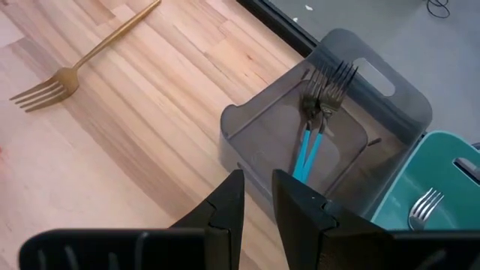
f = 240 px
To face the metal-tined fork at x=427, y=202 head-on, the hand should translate 21.7 cm right and 12.0 cm down.
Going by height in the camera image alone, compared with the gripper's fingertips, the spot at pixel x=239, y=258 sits lower.
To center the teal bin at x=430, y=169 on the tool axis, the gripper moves 21.7 cm right and 8.1 cm down.
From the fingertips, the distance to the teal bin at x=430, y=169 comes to 28.0 cm.
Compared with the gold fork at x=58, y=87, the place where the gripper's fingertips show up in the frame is lower.
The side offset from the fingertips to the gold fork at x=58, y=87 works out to 19.9 cm left.
